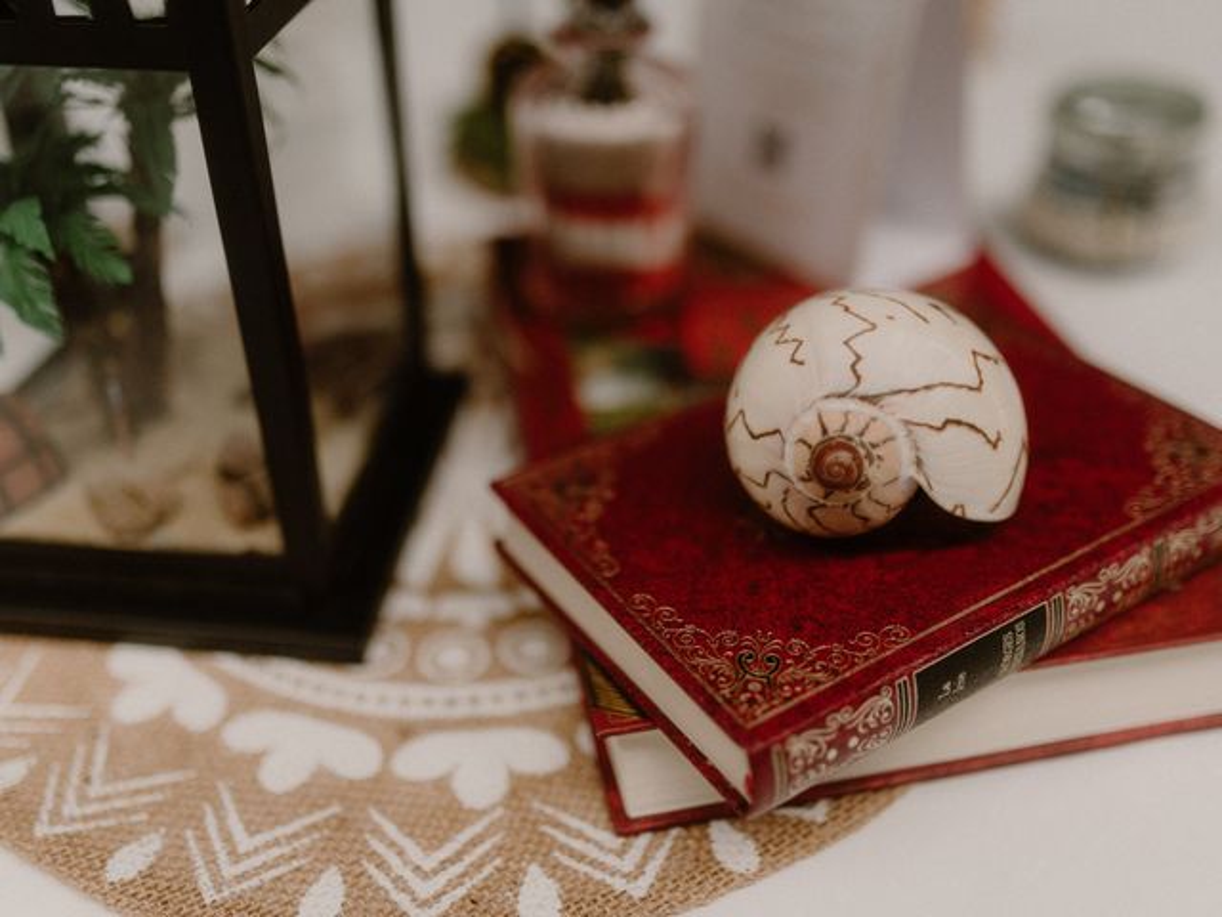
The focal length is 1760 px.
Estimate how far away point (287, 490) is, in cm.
52.6
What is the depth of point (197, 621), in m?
0.55
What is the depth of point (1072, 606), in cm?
49.3
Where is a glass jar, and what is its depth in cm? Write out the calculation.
Position in the image: (1117, 172)
Edges: (1072, 258), (1167, 85)
Size in pixels = √((1167 - 1072)² + (258 - 85)²) = 197 px
Actual size ≈ 7.9 cm
Distance = focal length × actual size / size in pixels = 1760 × 7.9 / 197 = 70.6 cm
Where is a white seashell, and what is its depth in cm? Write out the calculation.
Position in the image: (875, 413)
Edges: (726, 409), (1024, 421)
Size in pixels = √((1024 - 726)² + (421 - 409)²) = 298 px
Actual size ≈ 8.1 cm
Distance = focal length × actual size / size in pixels = 1760 × 8.1 / 298 = 47.8 cm
